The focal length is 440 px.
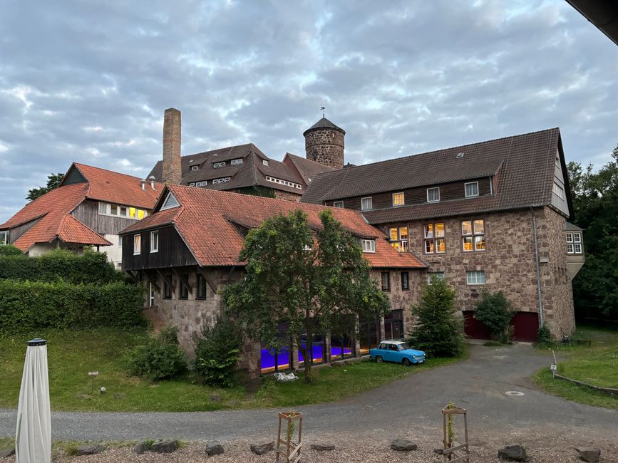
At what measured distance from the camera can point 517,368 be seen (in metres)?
21.0

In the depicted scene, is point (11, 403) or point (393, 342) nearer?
point (11, 403)

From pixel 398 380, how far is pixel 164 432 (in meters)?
10.7

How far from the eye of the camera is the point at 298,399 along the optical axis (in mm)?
16422

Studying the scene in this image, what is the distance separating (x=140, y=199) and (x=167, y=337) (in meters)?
21.9

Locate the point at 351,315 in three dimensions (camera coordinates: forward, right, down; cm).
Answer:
(1819, 175, 344)

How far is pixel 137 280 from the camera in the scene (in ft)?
85.0

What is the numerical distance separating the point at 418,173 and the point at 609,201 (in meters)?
16.5

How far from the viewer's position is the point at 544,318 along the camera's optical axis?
27.1 meters

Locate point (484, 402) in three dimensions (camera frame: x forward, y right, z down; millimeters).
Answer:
(15430, 6102, 5965)

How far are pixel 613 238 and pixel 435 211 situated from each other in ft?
48.7

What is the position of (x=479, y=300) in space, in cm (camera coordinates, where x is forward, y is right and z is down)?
(2958, 1136, 459)

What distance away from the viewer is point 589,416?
13.2 m

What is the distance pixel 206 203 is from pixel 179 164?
59.0 feet

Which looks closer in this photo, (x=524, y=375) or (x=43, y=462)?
(x=43, y=462)

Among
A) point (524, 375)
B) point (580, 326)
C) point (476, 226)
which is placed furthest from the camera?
point (580, 326)

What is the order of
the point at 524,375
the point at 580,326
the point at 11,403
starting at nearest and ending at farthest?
1. the point at 11,403
2. the point at 524,375
3. the point at 580,326

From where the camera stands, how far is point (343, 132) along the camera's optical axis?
6725cm

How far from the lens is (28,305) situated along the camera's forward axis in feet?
68.3

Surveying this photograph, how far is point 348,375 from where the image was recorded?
20328 millimetres

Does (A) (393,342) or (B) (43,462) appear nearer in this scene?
(B) (43,462)

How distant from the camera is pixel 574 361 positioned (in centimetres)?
2141

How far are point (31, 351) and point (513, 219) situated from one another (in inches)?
1087
